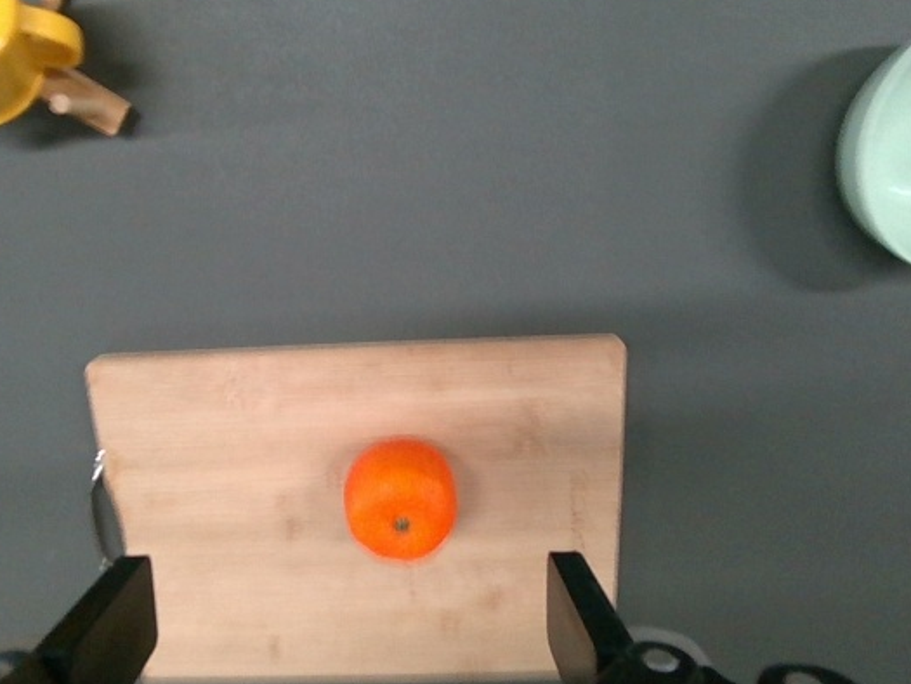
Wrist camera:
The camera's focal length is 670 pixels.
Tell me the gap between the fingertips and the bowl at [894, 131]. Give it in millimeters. About 393 mm
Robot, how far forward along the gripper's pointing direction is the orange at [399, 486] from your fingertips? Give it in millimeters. About 206 mm
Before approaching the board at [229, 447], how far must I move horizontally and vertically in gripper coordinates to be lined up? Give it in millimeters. Left 95 mm, then down 27 mm
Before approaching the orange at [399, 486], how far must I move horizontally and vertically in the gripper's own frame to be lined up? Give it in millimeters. Right 12 mm, then down 36 mm
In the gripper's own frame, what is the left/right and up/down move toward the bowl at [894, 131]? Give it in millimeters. Right 285 mm, then up 160 mm
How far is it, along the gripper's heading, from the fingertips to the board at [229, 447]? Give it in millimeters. About 261 mm
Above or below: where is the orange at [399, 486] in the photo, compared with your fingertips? Above
